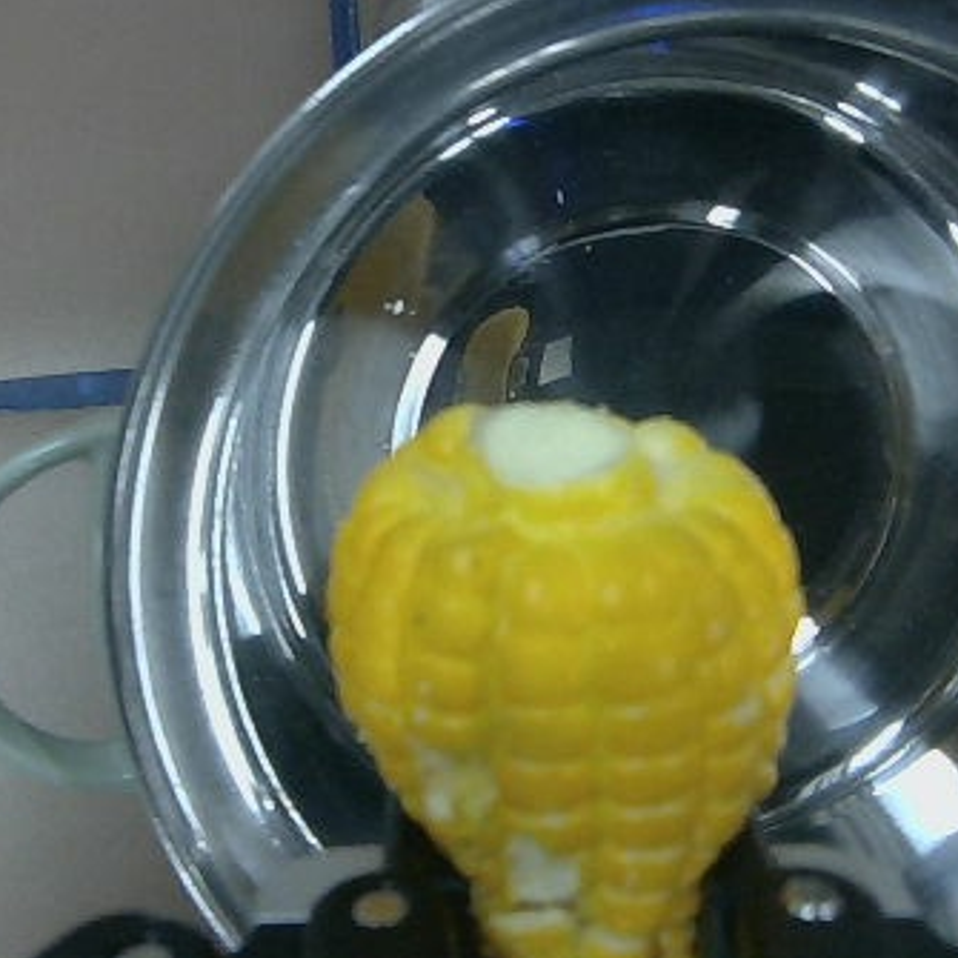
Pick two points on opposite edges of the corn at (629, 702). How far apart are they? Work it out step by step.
Physical span: about 4.2 cm
Opposite edges: (344, 702), (790, 702)
Span in the image = 790 - 344 = 446 px
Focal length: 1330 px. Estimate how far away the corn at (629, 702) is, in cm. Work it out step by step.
Depth = focal length * physical span / span in the image = 1330 * 4.2 / 446 = 12.5 cm
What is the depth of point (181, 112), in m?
0.365
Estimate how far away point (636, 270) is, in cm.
33.5
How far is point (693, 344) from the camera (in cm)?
34.0
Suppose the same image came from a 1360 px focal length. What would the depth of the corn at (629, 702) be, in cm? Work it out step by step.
Depth = focal length * physical span / span in the image = 1360 * 4.2 / 446 = 12.8 cm
